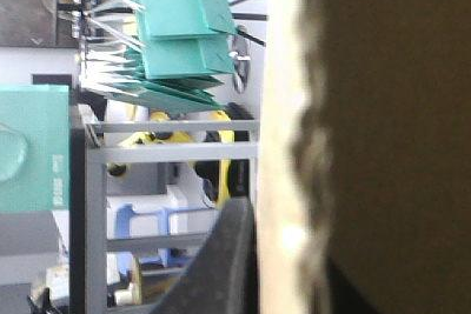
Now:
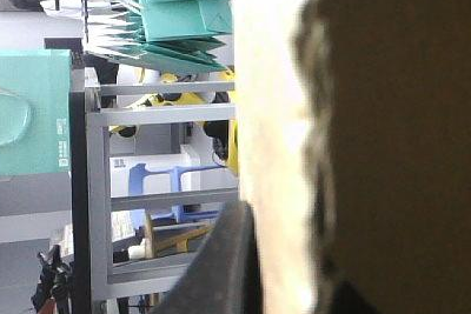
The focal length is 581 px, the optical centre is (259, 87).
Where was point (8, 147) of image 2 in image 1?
[3, 184]
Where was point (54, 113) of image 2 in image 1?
[50, 149]
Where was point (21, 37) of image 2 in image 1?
[9, 72]
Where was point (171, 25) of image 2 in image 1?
[171, 63]
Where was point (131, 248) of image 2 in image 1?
[118, 293]
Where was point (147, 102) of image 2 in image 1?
[139, 141]
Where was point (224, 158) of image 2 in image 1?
[214, 199]
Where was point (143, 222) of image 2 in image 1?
[130, 266]
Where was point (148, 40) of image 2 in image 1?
[148, 78]
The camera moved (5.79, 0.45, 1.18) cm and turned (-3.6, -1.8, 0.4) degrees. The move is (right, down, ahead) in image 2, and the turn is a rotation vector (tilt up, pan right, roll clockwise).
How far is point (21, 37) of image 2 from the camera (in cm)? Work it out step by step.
In image 1: (9, 72)
Lens distortion: small
Corrected for the turn = (9, 72) rotated by (3.6, 1.8, -0.4) degrees = (29, 37)
Disparity in x = 29 - 21 = 8 px, too small to triangulate
Depth ≈ 519.8 cm
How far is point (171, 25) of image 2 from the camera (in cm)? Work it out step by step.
In image 1: (171, 63)
Lens distortion: small
Corrected for the turn = (171, 63) rotated by (3.6, 1.8, -0.4) degrees = (189, 27)
Disparity in x = 189 - 171 = 18 px
Pixels from centre = 189 - 259 = -70 px
Depth = (focal length * move right - pixels from centre * move ahead) / disparity = (581 * 5.79 - (-70) * 1.18) / 18 = (3363.99 - (-82.6)) / 18 = 3446.59 / 18 = 191.5 cm
